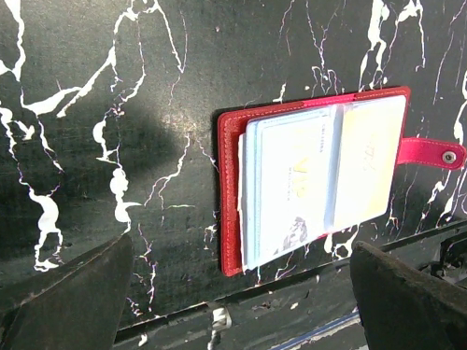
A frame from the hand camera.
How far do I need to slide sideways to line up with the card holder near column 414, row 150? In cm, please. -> Right 13.6 centimetres
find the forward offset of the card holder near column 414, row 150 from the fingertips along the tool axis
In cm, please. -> 13.7 centimetres
